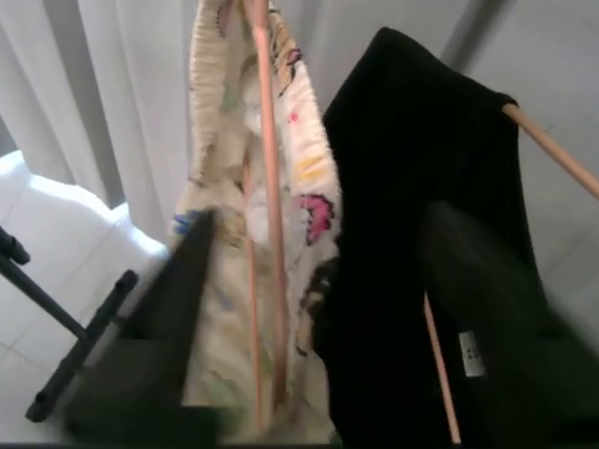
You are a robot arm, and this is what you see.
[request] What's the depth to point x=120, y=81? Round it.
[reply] around 65 centimetres
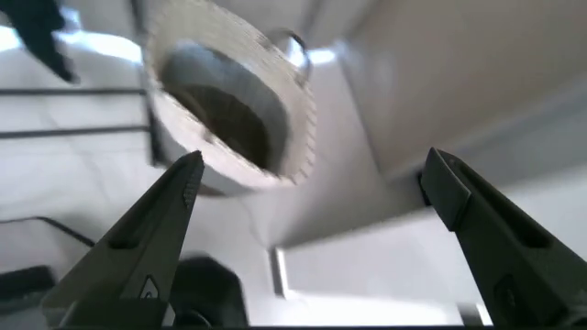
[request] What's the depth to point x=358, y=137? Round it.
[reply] around 140 centimetres
